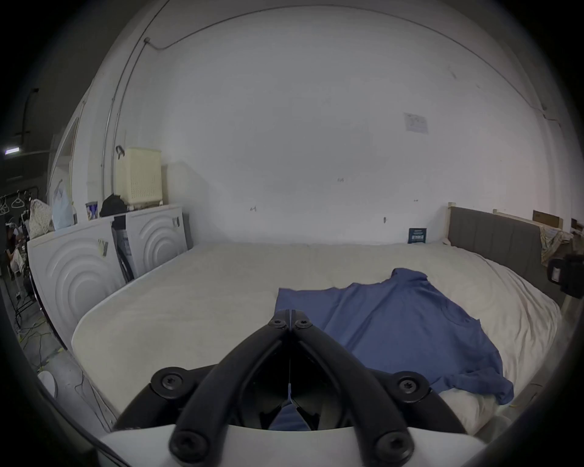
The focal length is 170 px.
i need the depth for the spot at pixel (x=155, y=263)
The spot at pixel (x=155, y=263) sits about 91.8 cm away.
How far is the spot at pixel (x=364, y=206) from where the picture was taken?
I'd estimate 116.3 cm.
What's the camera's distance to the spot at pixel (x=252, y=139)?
115.4 cm, roughly.
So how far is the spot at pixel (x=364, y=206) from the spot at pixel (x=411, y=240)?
Somewhere around 49.2 cm.
